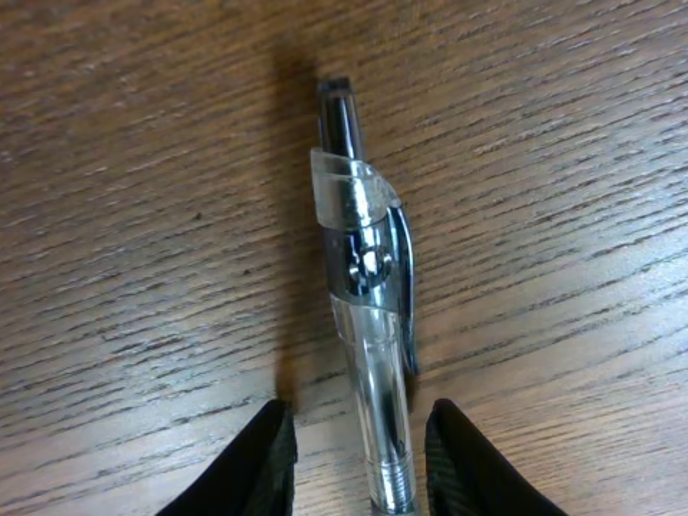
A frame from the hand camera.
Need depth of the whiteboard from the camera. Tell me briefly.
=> I can't spot any whiteboard.
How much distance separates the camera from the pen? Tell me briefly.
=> In this image, the depth of the pen is roughly 7.8 cm.
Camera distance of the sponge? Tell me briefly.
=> There isn't a sponge in this view.
